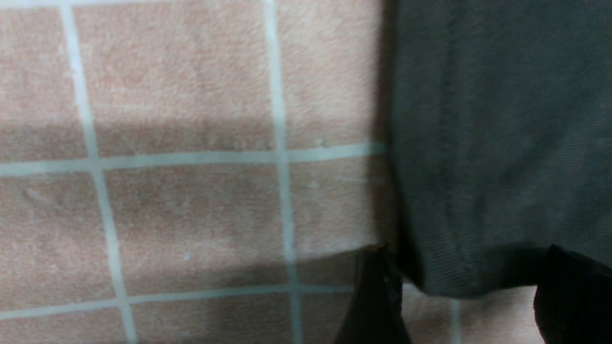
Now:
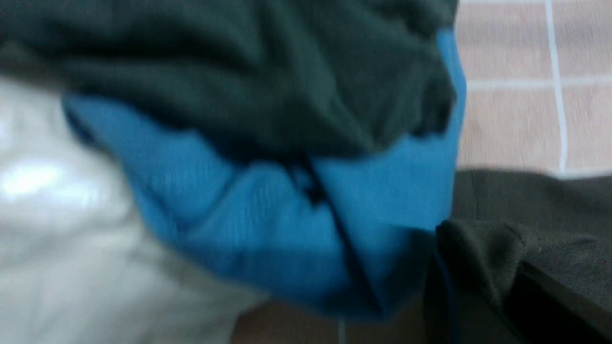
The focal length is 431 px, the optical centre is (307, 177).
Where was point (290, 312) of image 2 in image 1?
out of view
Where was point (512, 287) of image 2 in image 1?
on the gripper
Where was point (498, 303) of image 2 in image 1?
on the gripper
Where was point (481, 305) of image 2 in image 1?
on the gripper
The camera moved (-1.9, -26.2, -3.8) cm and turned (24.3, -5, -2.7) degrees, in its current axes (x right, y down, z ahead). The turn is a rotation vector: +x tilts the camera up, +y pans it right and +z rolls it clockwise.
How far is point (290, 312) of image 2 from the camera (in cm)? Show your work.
In image 1: out of view, so can't triangulate
Depth ≈ 16.0 cm
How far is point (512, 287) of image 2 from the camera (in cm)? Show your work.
In image 1: it moves with the camera, so can't triangulate
Depth ≈ 9.7 cm
